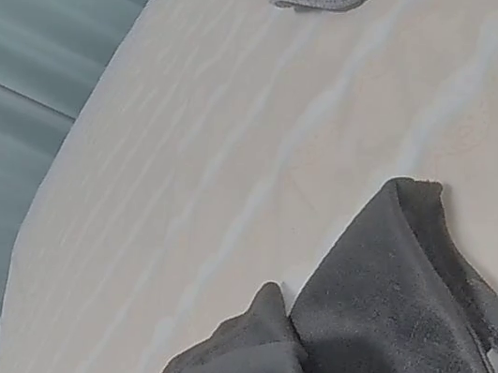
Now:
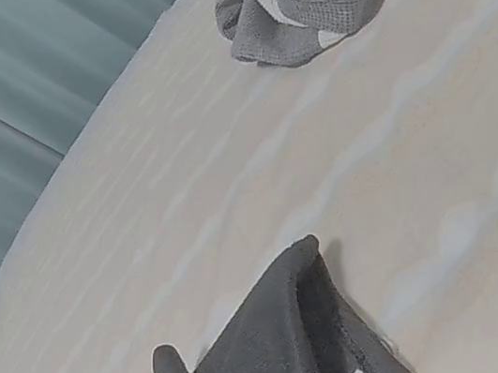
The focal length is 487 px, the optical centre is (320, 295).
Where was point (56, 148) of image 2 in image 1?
[68, 113]
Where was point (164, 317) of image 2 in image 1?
[215, 292]
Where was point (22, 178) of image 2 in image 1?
[36, 147]
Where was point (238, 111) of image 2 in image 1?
[280, 61]
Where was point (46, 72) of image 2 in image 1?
[51, 36]
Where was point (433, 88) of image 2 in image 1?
out of view
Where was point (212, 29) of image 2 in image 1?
out of view
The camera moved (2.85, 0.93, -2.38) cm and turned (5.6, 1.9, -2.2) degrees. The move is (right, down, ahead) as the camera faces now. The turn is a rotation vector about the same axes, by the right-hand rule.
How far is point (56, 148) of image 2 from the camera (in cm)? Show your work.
In image 1: (68, 113)
Lens distortion: too large to triangulate
Depth by eye ≈ 143.9 cm
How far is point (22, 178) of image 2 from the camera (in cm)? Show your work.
In image 1: (36, 147)
Lens distortion: too large to triangulate
Depth by eye ≈ 146.8 cm
